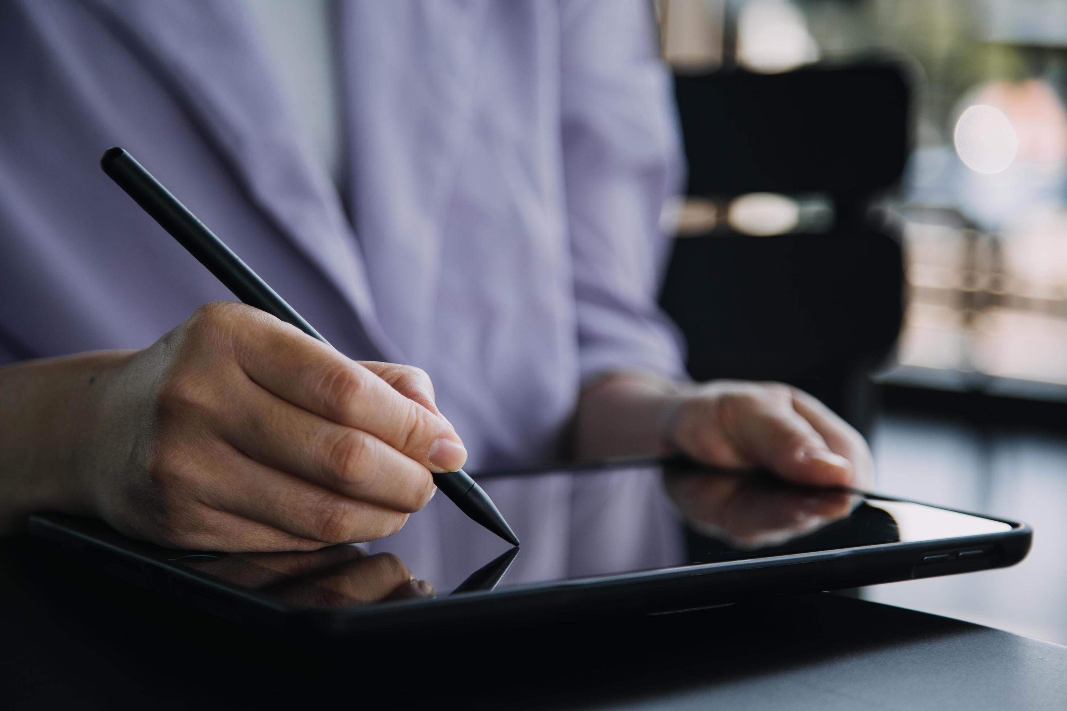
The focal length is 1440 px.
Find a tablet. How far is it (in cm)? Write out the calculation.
Pixel: (574, 550)
Edges: (36, 535), (1022, 528)
Apparent size = sqrt((1022 - 36)^2 + (535 - 528)^2) = 986 px
True size ≈ 26.2 cm
Depth = focal length * true size / apparent size = 1440 * 26.2 / 986 = 38.3 cm
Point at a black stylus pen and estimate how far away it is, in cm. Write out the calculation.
Pixel: (264, 302)
Edges: (107, 151), (516, 542)
Apparent size = sqrt((516 - 107)^2 + (542 - 151)^2) = 566 px
True size ≈ 14.9 cm
Depth = focal length * true size / apparent size = 1440 * 14.9 / 566 = 37.9 cm
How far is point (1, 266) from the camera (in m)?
0.488
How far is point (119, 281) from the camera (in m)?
0.516
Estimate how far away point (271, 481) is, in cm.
36.8
